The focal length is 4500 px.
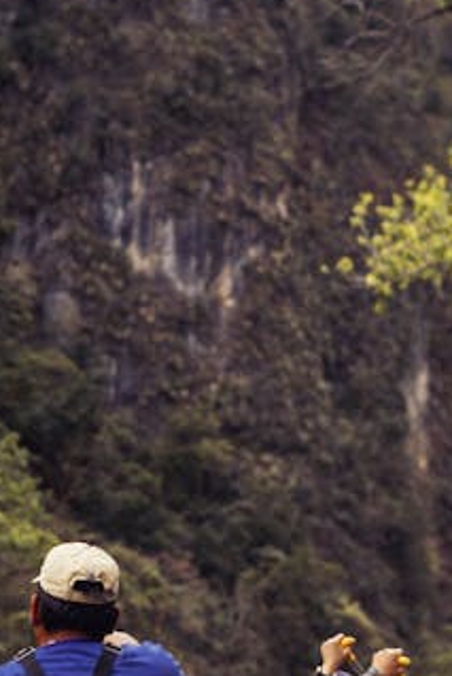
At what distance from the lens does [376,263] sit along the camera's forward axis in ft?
99.6

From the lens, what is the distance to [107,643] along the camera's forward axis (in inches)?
578

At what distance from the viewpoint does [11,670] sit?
14.4 metres

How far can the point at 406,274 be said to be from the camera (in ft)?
99.8

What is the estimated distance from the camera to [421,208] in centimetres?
3033

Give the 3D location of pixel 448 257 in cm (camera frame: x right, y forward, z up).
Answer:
(148, 3007, 54)

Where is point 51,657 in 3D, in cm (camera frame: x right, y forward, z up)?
(-56, 1435, -102)

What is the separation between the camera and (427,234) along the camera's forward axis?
100.0 ft

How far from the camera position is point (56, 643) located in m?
14.5

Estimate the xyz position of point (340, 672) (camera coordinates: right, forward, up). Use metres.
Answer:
(0.52, 20.25, -1.51)

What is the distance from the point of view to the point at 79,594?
1414 cm

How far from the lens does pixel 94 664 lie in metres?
14.3
